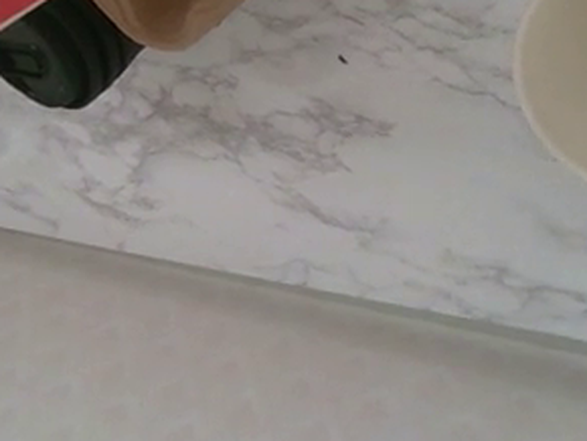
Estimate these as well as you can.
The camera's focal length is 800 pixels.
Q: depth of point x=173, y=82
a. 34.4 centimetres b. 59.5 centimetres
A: b. 59.5 centimetres
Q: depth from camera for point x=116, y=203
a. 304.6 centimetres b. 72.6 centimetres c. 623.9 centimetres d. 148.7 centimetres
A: b. 72.6 centimetres
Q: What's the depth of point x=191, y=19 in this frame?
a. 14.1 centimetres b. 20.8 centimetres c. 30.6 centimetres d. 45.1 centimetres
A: d. 45.1 centimetres
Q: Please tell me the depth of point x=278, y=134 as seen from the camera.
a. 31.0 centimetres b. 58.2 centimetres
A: b. 58.2 centimetres
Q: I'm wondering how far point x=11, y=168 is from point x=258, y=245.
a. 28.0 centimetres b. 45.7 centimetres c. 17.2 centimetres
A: a. 28.0 centimetres
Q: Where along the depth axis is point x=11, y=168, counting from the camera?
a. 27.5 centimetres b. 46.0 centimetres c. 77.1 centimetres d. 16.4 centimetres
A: c. 77.1 centimetres
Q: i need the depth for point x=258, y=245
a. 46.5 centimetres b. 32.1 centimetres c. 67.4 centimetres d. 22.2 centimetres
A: c. 67.4 centimetres
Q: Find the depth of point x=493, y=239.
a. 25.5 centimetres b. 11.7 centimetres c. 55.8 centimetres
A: c. 55.8 centimetres
